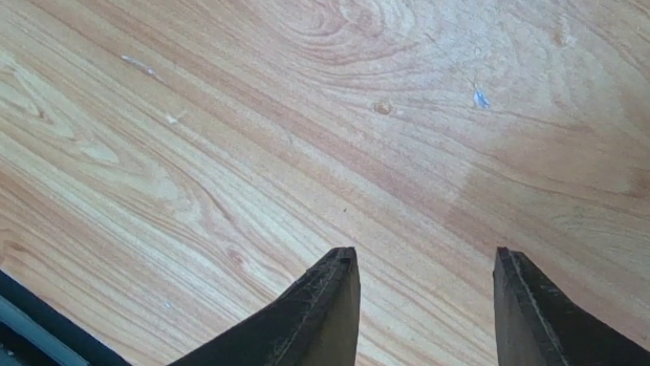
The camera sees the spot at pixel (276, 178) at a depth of 0.204 metres.
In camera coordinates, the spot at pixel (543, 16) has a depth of 0.148 metres.
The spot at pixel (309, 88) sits 0.188 metres from the camera.
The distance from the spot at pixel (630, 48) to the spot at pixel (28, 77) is 0.198 metres.
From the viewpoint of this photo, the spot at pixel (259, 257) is 0.218 metres away.
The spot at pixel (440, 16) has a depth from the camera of 0.162 metres.
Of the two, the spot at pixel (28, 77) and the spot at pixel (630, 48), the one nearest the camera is the spot at pixel (630, 48).
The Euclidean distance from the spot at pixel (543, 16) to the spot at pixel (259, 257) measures 0.116 metres.
